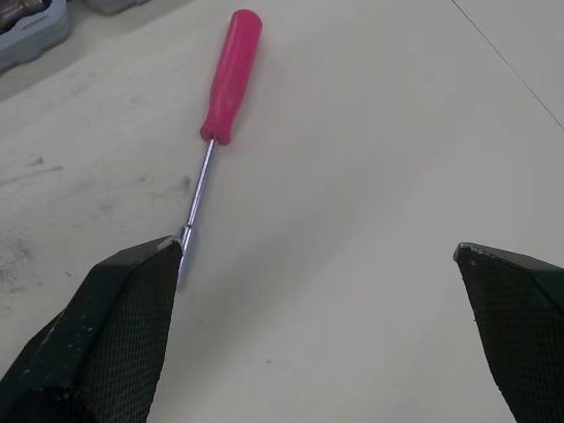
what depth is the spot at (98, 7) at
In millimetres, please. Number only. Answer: 240
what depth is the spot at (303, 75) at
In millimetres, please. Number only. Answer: 265
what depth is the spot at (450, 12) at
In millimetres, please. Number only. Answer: 307
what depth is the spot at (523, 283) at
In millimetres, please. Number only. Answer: 72
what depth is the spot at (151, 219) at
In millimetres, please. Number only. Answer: 227
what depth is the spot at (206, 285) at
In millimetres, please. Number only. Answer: 223
